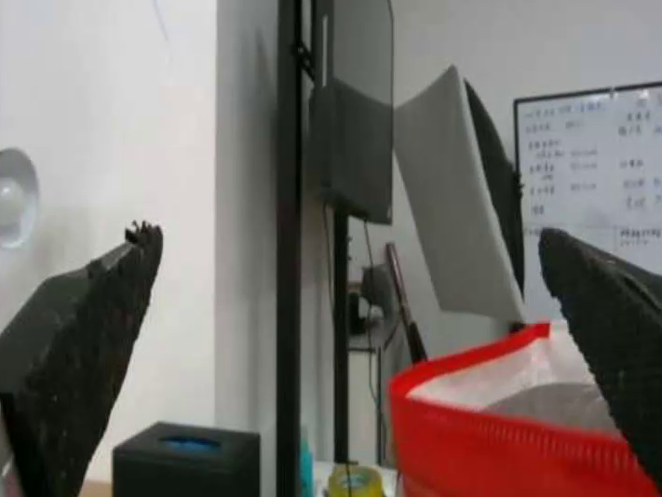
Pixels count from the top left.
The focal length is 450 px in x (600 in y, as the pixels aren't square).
Q1. what is distance between point (x=99, y=38) and point (x=544, y=60)
(Unit: m)
A1. 2.51 metres

Q2. what is distance between point (x=344, y=436) and point (x=147, y=425)
(Unit: m)
A2. 0.76 metres

Q3. what is distance between point (x=78, y=51) and point (x=376, y=268)
(Unit: m)
A3. 2.00 metres

Q4. Next: point (x=78, y=51) or point (x=544, y=60), which is closer to the camera?
A4. point (x=78, y=51)

Q5. How far into the scene is point (x=376, y=268), counting from the camera? (Unit: m)
A5. 2.65 metres

Q6. what is distance of point (x=99, y=38) to the camera
(Unit: m)
A6. 0.83 metres

